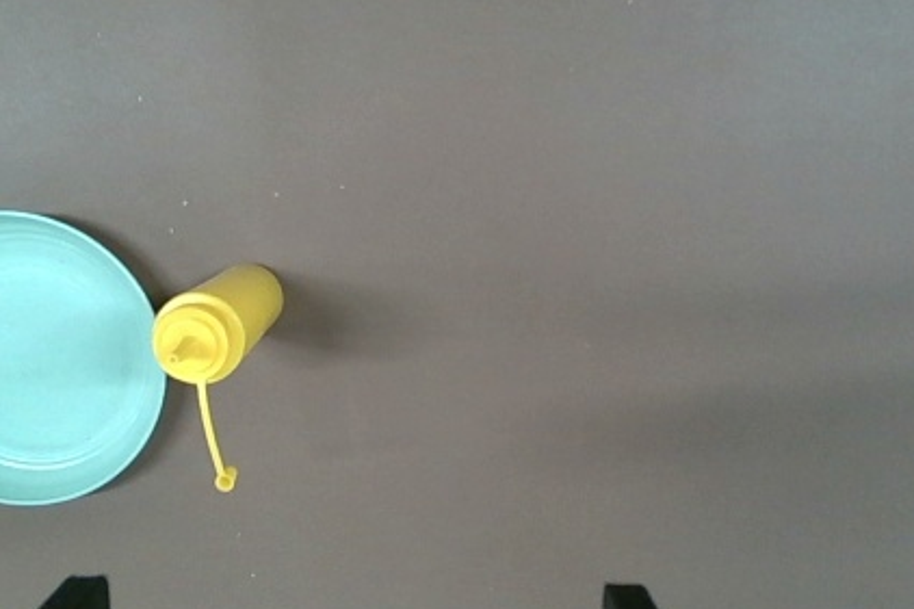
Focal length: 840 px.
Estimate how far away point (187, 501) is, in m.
0.588
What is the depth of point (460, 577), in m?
0.597
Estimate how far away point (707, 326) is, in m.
0.564
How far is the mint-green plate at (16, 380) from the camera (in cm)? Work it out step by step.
Actual span ≈ 19.6 cm
Edge pixels: (15, 213), (15, 503)
Span in the image = 503 - 213 = 290 px
Distance from the camera = focal length * actual span / span in the image = 840 * 19.6 / 290 = 56.8 cm
